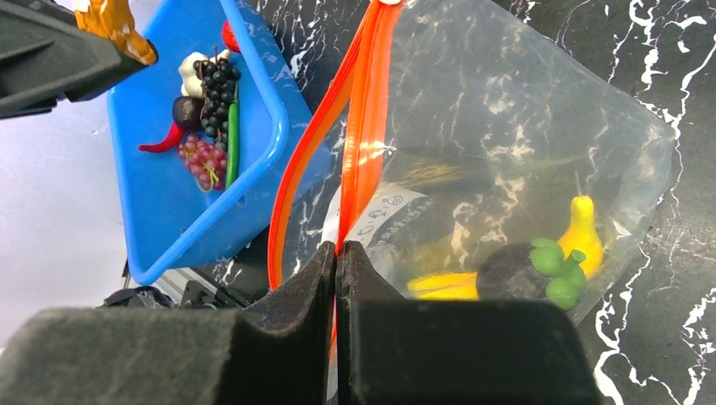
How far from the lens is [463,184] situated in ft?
1.204

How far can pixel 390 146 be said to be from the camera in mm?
423

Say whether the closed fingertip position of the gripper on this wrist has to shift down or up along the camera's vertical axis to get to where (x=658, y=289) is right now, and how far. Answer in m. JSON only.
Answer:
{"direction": "down", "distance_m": 0.045}

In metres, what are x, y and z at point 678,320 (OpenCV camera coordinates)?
(0.229, 0.082, 0.259)

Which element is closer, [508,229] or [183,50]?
[508,229]

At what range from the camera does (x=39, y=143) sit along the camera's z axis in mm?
575

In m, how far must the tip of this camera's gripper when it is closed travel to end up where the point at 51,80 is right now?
0.199

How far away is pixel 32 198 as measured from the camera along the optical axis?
1.926 feet

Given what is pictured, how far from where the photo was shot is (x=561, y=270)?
299 millimetres

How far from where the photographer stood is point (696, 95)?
0.274m

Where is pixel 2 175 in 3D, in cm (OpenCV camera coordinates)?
(-54.2, -4.6, 55.3)

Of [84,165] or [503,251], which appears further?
[84,165]

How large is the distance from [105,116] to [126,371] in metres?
0.755

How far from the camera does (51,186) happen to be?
601mm

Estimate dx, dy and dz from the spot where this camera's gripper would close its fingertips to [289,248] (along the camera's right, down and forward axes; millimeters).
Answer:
(-84, 39, 338)

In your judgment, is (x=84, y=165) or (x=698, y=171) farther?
(x=84, y=165)

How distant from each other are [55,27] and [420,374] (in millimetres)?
268

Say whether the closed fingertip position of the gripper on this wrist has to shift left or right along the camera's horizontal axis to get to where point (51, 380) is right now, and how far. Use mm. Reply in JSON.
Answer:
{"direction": "left", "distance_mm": 17}

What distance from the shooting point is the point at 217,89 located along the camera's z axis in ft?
1.919

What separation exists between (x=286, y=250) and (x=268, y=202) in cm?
8.5

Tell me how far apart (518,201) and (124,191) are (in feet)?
1.692

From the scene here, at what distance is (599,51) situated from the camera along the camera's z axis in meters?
0.316

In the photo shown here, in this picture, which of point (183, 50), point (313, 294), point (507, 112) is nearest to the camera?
point (313, 294)

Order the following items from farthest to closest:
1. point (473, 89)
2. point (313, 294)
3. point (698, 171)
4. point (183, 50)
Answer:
point (183, 50) → point (473, 89) → point (698, 171) → point (313, 294)

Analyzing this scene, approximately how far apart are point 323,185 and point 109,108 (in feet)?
1.330

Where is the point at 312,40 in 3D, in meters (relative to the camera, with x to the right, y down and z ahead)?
(-0.066, -0.242, 0.531)
